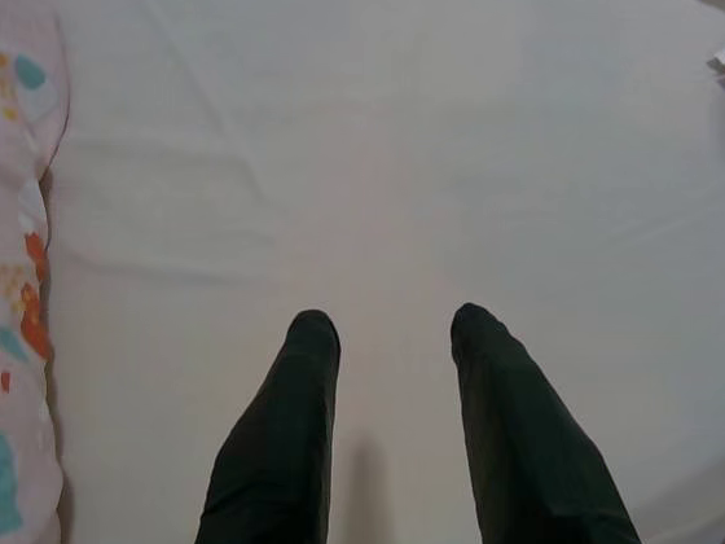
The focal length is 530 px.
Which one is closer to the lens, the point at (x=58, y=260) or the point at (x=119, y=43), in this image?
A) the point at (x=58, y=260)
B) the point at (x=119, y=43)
A) the point at (x=58, y=260)

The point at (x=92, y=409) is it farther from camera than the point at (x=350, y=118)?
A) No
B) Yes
A) No

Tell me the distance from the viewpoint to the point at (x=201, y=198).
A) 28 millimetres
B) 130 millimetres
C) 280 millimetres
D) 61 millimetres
C) 280 millimetres

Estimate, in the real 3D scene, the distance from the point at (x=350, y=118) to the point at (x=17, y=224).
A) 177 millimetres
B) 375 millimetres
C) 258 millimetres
A) 177 millimetres

